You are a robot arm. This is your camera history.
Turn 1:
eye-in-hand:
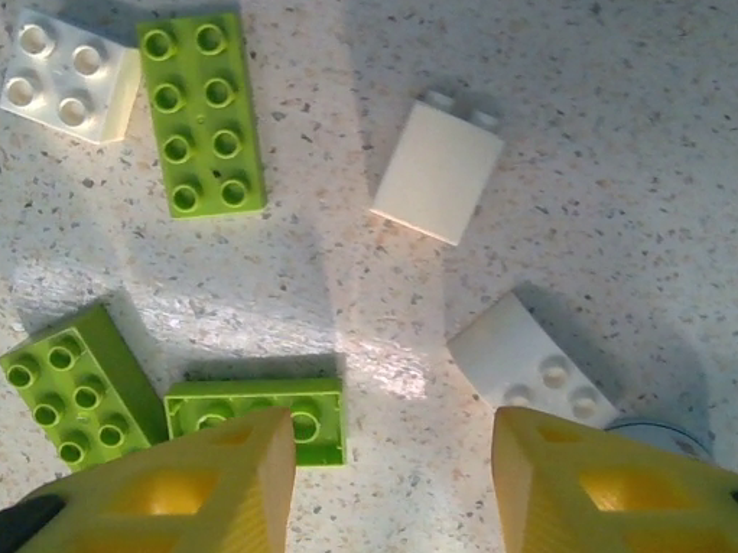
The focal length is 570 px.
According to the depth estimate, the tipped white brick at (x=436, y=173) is 180 mm from the camera.
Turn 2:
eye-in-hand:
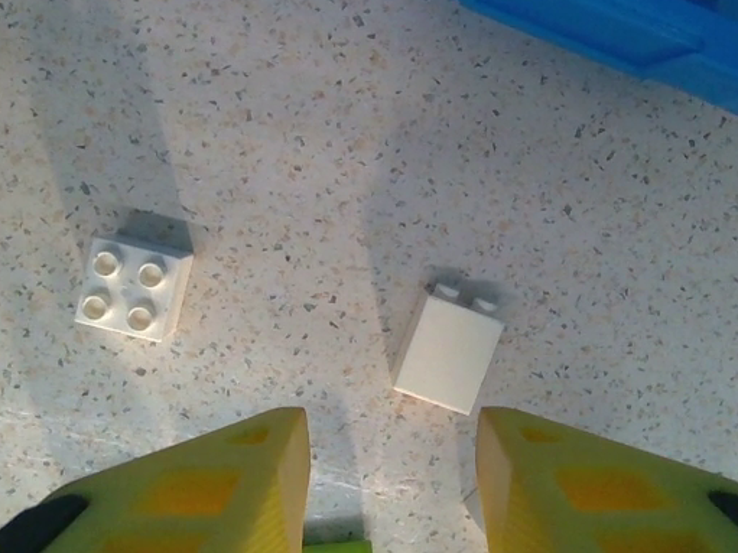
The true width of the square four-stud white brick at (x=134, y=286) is 35 mm.
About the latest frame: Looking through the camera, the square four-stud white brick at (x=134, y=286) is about 200 mm away.
